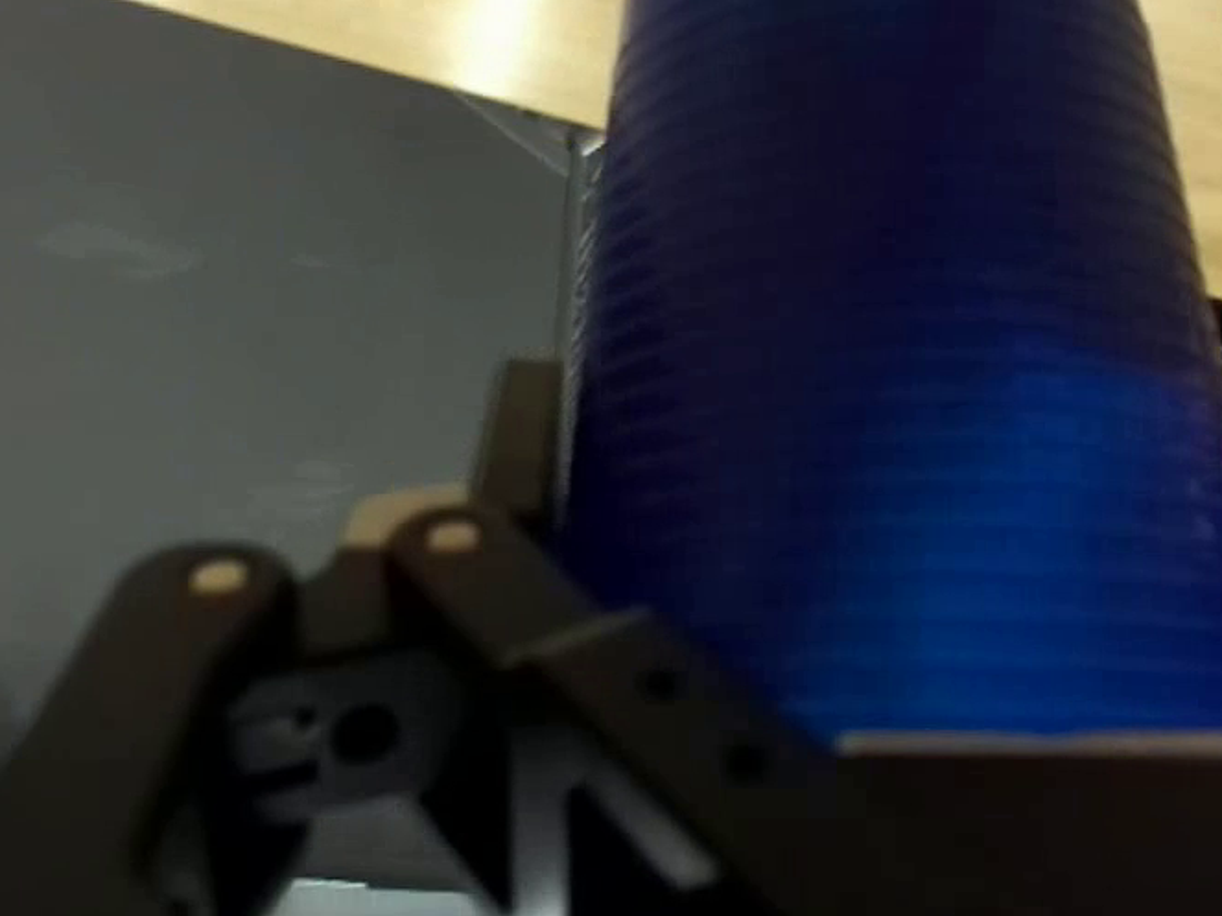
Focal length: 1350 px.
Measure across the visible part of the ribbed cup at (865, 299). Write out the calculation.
Actual size: about 6.6 cm
Endpoints: (583, 289), (1209, 312)
Size in the image = sqrt((1209 - 583)^2 + (312 - 289)^2) = 626 px
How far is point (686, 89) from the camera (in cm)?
14.9
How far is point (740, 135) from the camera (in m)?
0.140
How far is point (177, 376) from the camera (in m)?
1.315
